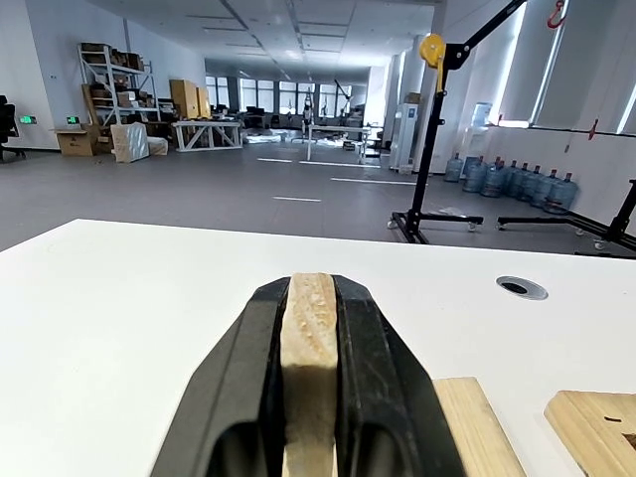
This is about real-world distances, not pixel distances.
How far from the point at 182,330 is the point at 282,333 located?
261 millimetres

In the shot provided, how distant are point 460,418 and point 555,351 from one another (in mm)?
171

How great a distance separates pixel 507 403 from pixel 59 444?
0.313 m

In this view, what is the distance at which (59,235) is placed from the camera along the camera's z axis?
1.578 feet

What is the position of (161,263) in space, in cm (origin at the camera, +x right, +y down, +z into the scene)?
(-21.2, 0.4, 41.0)

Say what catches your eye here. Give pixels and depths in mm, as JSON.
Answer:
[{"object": "short wooden bar", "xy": [307, 338], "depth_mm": 67}]

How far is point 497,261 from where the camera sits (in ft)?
1.537

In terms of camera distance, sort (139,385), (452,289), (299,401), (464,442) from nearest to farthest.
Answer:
(299,401)
(464,442)
(139,385)
(452,289)

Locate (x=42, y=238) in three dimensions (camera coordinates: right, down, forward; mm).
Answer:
(-427, -36, 467)

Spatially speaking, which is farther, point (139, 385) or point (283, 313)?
point (139, 385)

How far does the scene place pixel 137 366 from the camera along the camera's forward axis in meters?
0.250

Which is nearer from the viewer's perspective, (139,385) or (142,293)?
(139,385)

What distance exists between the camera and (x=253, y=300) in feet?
0.247

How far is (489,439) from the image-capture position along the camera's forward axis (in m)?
0.180

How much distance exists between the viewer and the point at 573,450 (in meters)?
0.197

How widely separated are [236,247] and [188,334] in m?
0.200

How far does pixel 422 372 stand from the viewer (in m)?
0.059

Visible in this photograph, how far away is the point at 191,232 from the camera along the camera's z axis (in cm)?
51.2
